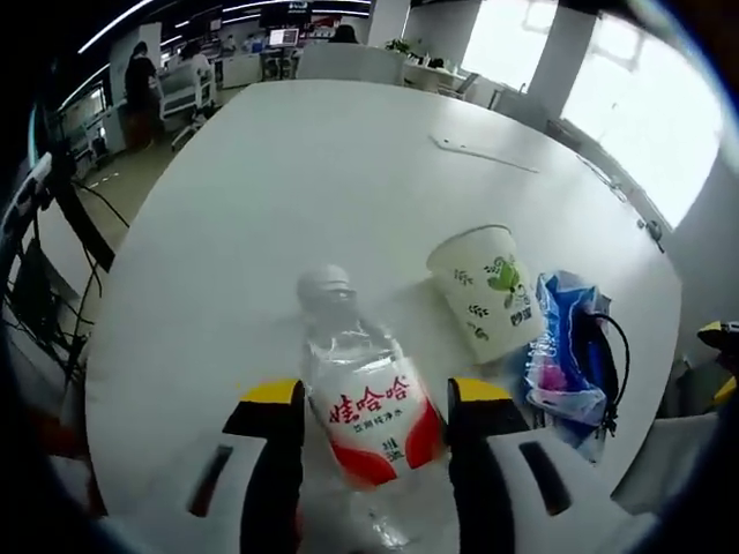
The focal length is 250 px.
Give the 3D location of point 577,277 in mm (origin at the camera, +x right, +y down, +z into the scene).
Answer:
(200, 3, 181)

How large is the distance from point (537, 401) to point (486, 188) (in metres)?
0.288

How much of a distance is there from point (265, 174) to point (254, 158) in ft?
0.168

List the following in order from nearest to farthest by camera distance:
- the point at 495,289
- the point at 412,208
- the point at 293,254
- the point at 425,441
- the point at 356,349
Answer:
the point at 425,441
the point at 356,349
the point at 495,289
the point at 293,254
the point at 412,208

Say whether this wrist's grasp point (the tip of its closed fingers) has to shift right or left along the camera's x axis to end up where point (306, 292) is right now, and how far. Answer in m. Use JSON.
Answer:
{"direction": "left", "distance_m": 0.035}

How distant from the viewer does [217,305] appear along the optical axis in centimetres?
14.8

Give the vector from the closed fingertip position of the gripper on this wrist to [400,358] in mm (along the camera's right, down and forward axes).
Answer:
(13, -14, -23)

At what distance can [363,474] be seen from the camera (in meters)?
0.070

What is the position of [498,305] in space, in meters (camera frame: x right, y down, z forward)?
(0.071, 0.018, 0.129)

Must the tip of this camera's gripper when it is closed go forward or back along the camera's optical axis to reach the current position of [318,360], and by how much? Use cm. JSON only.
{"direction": "back", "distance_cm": 2.5}

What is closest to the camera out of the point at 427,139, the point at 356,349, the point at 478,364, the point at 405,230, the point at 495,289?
the point at 356,349

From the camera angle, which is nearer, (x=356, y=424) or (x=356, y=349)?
(x=356, y=424)

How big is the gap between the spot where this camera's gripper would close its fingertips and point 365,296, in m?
0.062

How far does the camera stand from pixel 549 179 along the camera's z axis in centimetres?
44.0

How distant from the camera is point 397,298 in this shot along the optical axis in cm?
17.9

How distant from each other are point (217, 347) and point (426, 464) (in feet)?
0.461

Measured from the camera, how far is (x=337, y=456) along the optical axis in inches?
3.02

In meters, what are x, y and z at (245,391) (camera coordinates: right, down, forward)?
(-0.080, 0.071, 0.120)

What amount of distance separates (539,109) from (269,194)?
2.310 metres

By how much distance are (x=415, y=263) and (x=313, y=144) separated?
23.6cm

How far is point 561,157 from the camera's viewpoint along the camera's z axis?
2.295 ft

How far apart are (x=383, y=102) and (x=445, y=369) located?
24.76 inches

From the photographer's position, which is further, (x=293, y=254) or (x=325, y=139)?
(x=325, y=139)

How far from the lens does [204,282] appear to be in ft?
0.511

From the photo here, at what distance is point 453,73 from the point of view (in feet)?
7.882

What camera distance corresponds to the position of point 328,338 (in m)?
0.106

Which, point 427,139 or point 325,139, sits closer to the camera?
point 325,139
